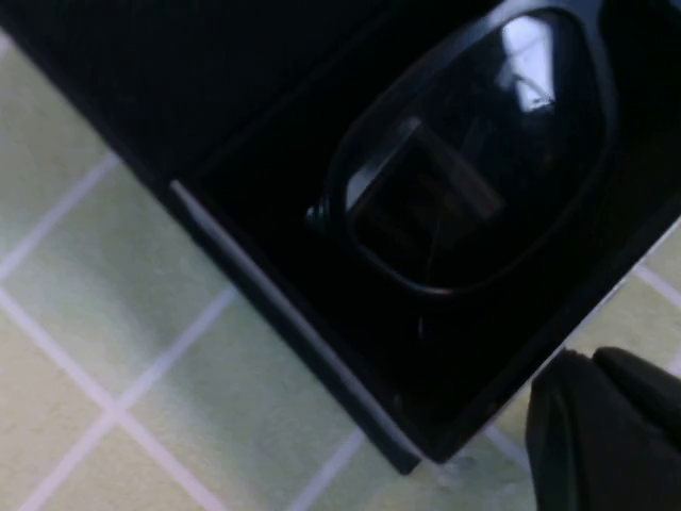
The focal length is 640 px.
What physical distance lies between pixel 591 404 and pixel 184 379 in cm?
8.3

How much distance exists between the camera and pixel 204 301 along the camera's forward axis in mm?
142

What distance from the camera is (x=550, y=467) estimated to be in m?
0.096

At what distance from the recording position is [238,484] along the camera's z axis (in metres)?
0.133

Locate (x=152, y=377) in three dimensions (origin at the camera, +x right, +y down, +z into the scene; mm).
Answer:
(-39, 24, 138)

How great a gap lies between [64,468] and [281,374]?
1.90 inches

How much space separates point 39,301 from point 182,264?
0.105 feet

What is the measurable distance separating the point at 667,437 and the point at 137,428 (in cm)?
10.0

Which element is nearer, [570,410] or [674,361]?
[570,410]

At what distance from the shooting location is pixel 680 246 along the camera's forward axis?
0.143 meters

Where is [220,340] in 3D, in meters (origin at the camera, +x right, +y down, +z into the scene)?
(-0.025, 0.016, 0.140)

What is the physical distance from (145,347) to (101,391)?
0.49 inches

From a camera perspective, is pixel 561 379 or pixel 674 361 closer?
pixel 561 379

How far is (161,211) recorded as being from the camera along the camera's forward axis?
0.484 ft

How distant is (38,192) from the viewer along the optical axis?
0.149 m

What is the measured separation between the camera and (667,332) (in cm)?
13.9

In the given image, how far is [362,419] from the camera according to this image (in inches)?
5.32

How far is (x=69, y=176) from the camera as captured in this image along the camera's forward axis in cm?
15.0

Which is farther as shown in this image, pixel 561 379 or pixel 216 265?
pixel 216 265

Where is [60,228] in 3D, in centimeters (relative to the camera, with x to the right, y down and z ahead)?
(-6.3, -0.8, 14.7)
